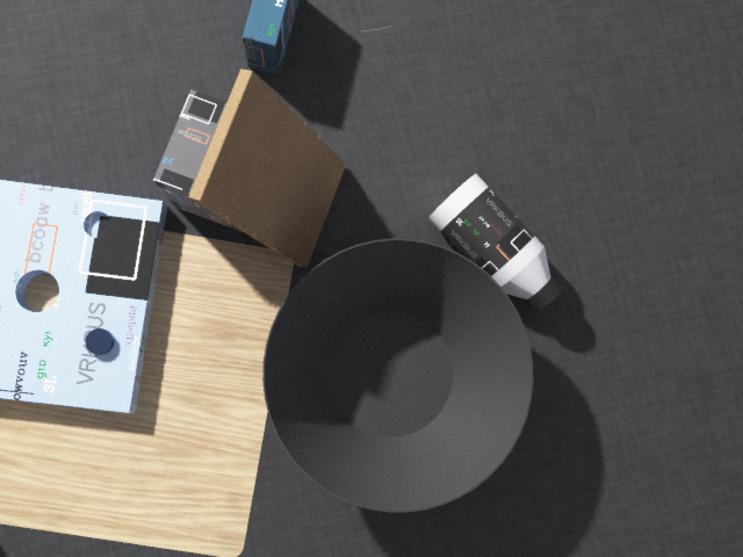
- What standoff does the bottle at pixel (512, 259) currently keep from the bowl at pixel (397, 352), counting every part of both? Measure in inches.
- ~1.1 in
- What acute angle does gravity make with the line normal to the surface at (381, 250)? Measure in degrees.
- ~60 degrees
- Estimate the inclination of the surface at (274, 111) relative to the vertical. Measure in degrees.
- ~28 degrees
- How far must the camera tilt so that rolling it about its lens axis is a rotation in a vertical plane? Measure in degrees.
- ~82 degrees
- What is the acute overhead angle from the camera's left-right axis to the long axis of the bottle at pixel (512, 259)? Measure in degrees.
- ~47 degrees
